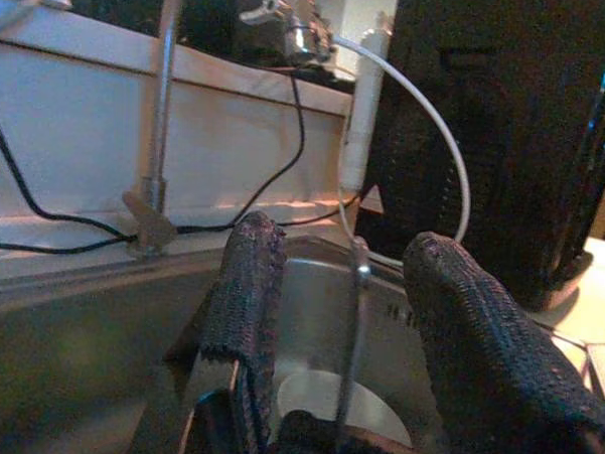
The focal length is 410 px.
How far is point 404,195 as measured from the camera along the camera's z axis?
1.857 ft

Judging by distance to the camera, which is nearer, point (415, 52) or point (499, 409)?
point (499, 409)

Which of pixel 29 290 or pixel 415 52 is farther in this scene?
pixel 415 52

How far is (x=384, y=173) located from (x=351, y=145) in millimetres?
74

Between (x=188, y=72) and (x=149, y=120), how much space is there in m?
0.07

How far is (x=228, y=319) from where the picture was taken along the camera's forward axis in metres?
0.07

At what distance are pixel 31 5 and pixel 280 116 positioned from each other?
13.93 inches

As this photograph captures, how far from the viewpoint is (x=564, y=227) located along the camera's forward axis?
0.45 m

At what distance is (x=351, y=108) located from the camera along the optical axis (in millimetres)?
616

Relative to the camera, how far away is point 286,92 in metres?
0.56

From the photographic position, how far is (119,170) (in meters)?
0.47

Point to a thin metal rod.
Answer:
(354, 332)

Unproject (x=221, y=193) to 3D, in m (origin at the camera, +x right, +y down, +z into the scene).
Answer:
(-0.117, -0.047, 0.592)

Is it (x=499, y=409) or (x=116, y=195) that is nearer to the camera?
(x=499, y=409)

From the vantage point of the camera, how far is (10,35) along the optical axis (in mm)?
341

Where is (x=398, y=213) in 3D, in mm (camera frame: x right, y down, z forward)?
(137, -17, 577)

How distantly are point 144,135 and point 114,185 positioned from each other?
0.221 feet

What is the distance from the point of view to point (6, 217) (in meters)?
0.40
